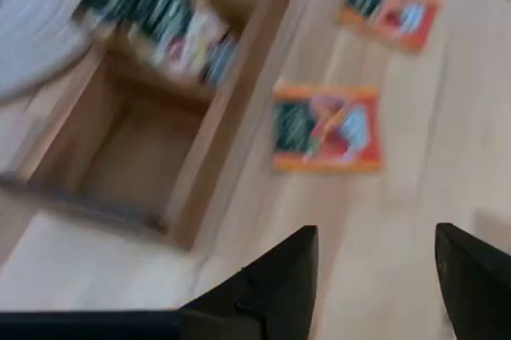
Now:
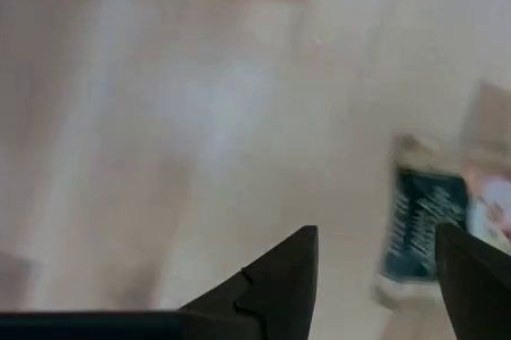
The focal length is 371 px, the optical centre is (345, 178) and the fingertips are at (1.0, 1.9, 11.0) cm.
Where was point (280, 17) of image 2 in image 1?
[372, 186]
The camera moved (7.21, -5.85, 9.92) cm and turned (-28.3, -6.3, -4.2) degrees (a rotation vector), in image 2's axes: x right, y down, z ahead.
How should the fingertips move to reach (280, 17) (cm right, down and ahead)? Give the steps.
Same point in image 1: (372, 186)
Lens distortion: small
Without the rotation = (372, 186) rotated by (28.3, 6.3, 4.2) degrees = (427, -9)
Shift in x = 427 - 280 = 147 px
Pixels from centre = 427 - 345 = 82 px
Depth = (focal length * move right - pixels from centre * move ahead) / shift = (371 * 7.21 - 82 * 9.92) / 147 = (2674.91 - 813.44) / 147 = 1861.47 / 147 = 12.7 cm
Right of the camera = (x - centre x) * depth / focal length = (280 - 345) * 12.7 / 371 = -2.2 cm
Down from the camera = (y - centre y) * depth / focal length = (17 - 178) * 12.7 / 371 = -5.5 cm
Offset = (right, down, depth) - fingertips = (-2.2, -5.5, 12.7) - (1.0, 1.9, 11.0) = (-3.2, -7.4, 1.7) cm
Between the fingers? no
